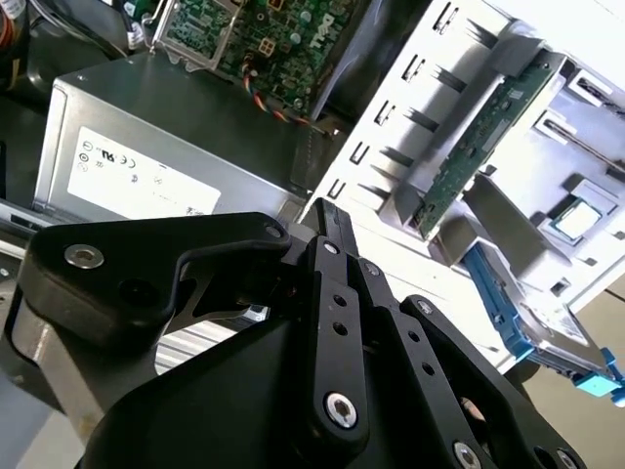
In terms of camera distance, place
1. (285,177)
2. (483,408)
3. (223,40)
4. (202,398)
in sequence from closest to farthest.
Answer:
(202,398), (483,408), (285,177), (223,40)

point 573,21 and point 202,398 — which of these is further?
point 573,21

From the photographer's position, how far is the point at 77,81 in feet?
0.637

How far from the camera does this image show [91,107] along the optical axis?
0.194 meters

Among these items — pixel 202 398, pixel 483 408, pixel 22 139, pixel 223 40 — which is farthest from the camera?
pixel 22 139

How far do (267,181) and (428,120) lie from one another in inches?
7.94

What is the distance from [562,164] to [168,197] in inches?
13.83

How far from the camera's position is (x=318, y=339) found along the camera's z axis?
7.5 centimetres

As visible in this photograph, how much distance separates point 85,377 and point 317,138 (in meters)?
0.283

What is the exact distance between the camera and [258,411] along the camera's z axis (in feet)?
0.207

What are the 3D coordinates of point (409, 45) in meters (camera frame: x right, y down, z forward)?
(0.042, -0.080, 0.163)

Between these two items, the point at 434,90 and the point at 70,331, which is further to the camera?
the point at 434,90

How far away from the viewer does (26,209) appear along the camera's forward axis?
218 millimetres

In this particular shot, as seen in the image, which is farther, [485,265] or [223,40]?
[485,265]

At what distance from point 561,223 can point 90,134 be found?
408mm

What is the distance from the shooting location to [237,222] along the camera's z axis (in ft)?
0.343

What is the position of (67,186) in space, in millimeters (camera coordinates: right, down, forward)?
(-138, -27, 217)

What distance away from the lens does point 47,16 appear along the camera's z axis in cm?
28.7

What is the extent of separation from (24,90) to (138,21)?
12.2 centimetres

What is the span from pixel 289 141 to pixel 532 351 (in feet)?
0.780

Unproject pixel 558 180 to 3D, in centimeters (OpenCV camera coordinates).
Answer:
(23.8, -5.1, 36.9)

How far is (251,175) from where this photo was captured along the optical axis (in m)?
0.212

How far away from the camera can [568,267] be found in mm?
257
